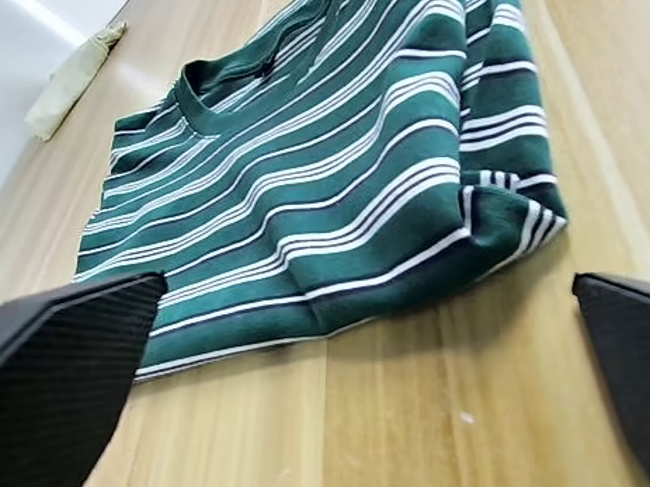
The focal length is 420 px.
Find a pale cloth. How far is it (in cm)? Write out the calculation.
Location: (72, 77)
Edge pixels: (34, 131), (108, 27)
Size in the image = √((108 - 34)² + (131 - 27)²) = 128 px
Real size ≈ 19.0 cm
Depth = focal length · real size / size in the image = 420 · 19.0 / 128 = 62.3 cm
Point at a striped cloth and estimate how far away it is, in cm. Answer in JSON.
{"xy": [325, 177], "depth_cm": 16.1}
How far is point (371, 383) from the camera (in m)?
0.12
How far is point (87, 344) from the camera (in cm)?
6.9
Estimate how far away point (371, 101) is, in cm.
16.4
